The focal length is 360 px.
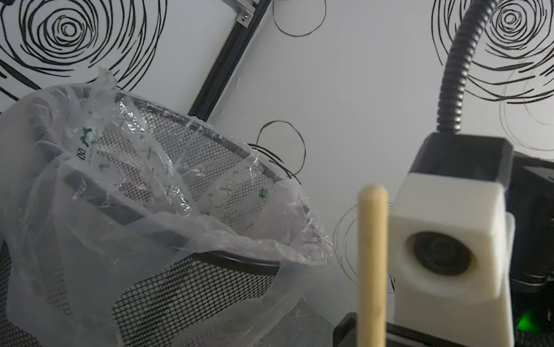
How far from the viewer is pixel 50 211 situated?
0.744 feet

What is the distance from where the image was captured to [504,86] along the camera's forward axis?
0.629 meters

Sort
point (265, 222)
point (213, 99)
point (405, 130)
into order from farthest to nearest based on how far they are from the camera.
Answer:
point (213, 99) > point (405, 130) > point (265, 222)

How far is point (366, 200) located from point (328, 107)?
29.10 inches

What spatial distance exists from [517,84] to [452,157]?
67.9cm

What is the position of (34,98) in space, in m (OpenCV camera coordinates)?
(-0.150, -0.043, 0.285)

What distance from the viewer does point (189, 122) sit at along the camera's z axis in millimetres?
431

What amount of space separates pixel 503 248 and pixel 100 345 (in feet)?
0.767

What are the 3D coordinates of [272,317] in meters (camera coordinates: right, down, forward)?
(-0.002, 0.105, 0.280)

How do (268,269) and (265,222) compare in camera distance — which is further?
(265,222)

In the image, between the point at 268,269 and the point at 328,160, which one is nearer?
the point at 268,269

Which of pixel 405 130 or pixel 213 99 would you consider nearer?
pixel 405 130

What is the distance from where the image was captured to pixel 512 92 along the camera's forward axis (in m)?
0.624

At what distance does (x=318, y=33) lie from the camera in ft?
2.558

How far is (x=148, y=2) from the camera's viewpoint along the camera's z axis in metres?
0.652

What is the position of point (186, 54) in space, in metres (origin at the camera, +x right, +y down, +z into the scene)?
(-0.158, -0.209, 0.774)

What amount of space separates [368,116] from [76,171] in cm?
60.3

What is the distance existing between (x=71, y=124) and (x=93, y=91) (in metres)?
0.066

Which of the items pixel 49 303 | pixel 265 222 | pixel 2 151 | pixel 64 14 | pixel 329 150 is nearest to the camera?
pixel 49 303

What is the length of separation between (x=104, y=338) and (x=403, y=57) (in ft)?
2.193

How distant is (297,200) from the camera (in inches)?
15.57

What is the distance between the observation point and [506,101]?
62.9 cm

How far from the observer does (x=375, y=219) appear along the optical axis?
0.057m
